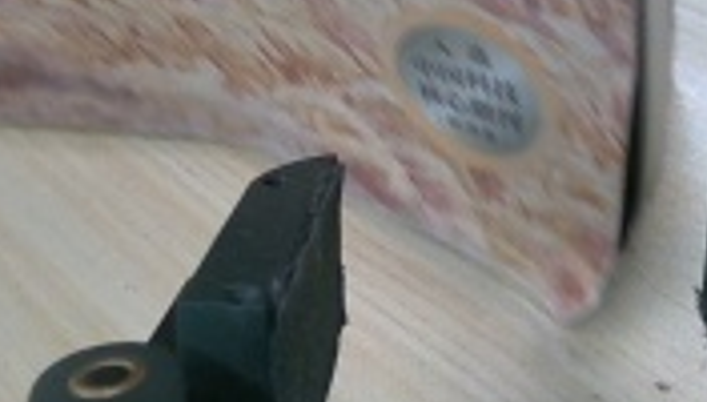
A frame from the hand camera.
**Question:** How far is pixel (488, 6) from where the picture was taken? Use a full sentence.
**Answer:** The scene depth at pixel (488, 6) is 10.8 cm.

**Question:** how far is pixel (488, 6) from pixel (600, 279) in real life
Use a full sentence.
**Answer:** Measured in 3D, the distance from pixel (600, 279) to pixel (488, 6) is 5.2 cm.

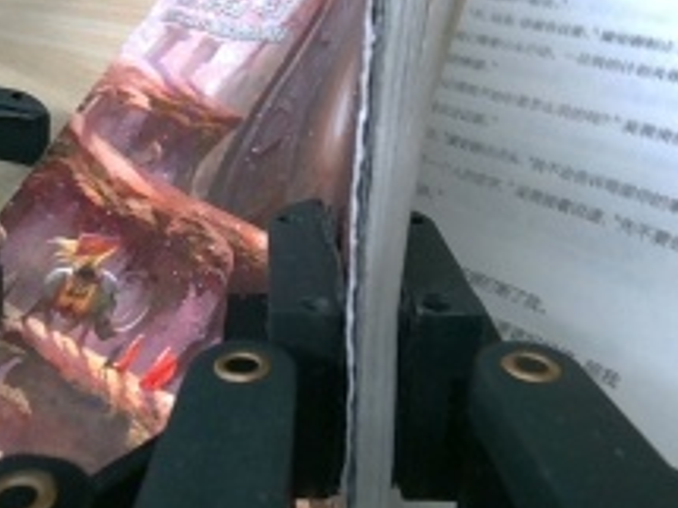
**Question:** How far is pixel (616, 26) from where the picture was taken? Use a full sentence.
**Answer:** The scene depth at pixel (616, 26) is 15.7 cm.

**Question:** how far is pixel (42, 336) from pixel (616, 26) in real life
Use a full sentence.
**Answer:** Measured in 3D, the distance from pixel (616, 26) to pixel (42, 336) is 15.9 cm.

